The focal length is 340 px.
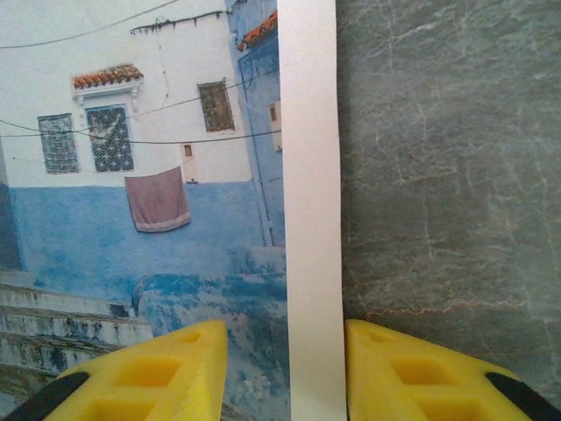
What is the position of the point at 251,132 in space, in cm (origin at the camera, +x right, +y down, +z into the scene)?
(-0.9, -2.0, 9.3)

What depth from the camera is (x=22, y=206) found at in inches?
5.04

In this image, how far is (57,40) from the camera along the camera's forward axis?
4.46 inches

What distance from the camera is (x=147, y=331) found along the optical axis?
0.11m

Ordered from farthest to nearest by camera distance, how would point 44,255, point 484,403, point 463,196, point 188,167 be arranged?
point 44,255 > point 188,167 > point 463,196 > point 484,403

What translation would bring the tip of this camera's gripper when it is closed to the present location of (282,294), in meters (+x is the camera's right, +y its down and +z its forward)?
(-0.001, -0.011, 0.001)

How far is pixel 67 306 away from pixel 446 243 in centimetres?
13.0

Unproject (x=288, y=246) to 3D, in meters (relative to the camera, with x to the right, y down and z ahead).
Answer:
(0.001, 0.010, 0.090)

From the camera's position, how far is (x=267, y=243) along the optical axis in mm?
94

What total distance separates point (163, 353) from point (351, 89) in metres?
0.07

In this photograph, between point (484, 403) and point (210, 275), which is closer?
point (484, 403)

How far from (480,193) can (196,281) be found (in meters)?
0.08

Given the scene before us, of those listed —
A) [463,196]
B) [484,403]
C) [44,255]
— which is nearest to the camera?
[484,403]

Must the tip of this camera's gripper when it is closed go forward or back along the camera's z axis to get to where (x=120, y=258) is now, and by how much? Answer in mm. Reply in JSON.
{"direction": "forward", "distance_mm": 21}

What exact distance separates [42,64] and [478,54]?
0.13 m

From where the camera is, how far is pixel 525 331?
0.258ft

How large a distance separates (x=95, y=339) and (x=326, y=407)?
0.280 feet

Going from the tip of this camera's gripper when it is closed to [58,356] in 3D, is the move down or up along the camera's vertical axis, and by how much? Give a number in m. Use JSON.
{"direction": "down", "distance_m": 0.022}

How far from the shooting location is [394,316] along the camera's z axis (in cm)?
8.9

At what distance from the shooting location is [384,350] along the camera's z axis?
7.3 cm

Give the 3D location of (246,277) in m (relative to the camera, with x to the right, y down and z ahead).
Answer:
(-0.011, 0.020, 0.098)

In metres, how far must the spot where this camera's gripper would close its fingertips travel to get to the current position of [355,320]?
0.02

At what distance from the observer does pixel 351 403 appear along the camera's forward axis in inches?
3.41

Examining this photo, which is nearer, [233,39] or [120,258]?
[233,39]

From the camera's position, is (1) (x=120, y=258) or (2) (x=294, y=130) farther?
(1) (x=120, y=258)

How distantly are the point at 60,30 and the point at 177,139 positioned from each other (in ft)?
0.19

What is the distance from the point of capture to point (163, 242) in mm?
107
